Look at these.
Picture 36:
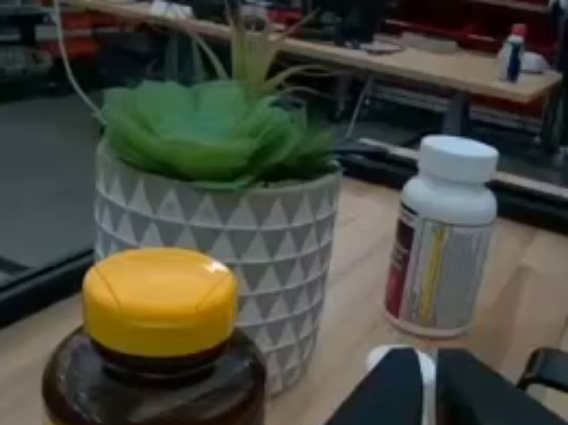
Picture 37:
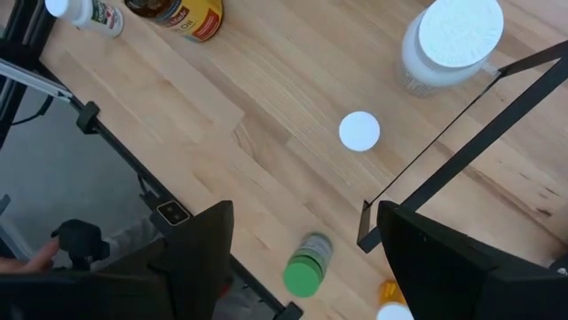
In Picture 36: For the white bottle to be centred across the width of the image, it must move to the left.
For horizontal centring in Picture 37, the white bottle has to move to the right.
